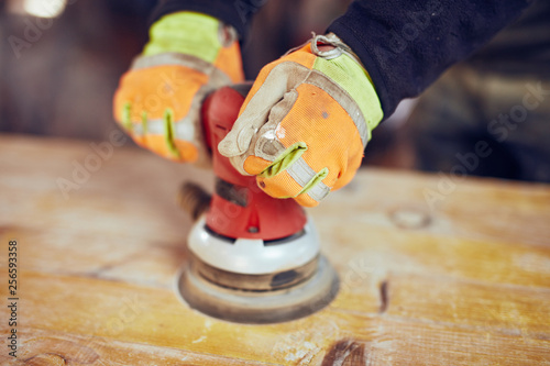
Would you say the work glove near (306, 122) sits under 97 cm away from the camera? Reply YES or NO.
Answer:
YES
